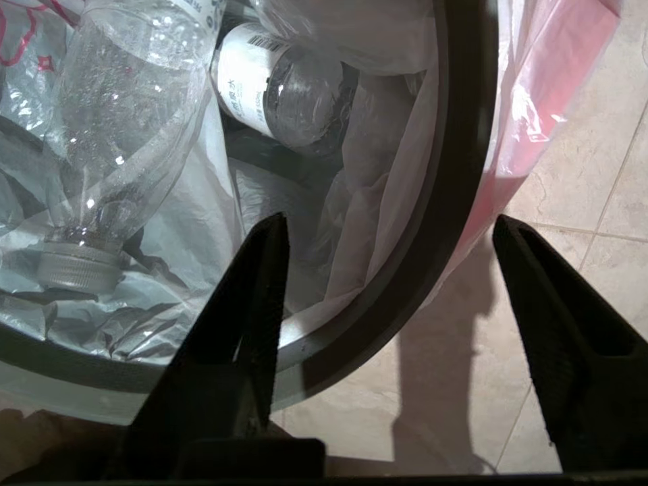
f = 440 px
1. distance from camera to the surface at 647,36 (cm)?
33.9 centimeters or so.
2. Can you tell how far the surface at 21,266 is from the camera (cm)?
Somewhere near 20.5 centimeters.
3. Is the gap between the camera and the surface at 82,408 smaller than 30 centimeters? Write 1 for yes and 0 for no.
1
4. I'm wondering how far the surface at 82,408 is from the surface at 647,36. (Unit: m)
approx 0.467 meters
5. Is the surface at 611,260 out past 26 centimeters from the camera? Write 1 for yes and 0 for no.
1
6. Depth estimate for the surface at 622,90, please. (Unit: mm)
Maybe 361 millimeters.
